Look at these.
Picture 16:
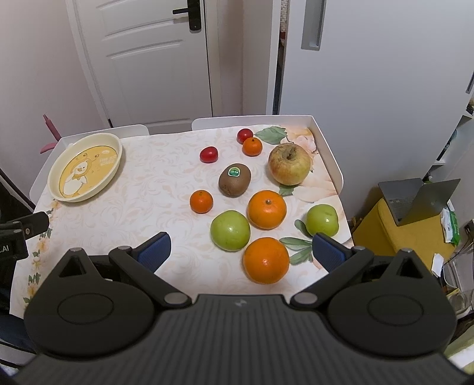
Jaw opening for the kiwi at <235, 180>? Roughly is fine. ~49 mm
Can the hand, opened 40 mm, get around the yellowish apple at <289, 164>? no
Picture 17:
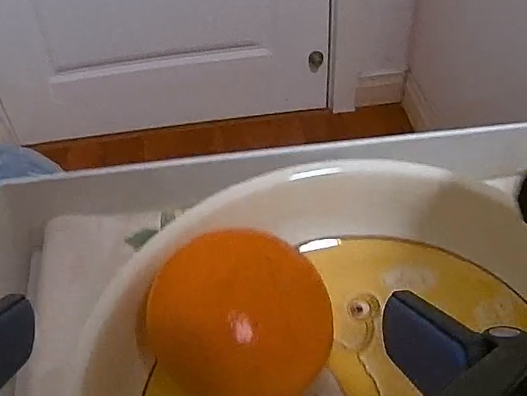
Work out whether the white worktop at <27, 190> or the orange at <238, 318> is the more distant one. the white worktop
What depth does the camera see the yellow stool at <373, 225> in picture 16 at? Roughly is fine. ~802 mm
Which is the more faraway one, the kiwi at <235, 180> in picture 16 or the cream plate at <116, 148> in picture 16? the cream plate
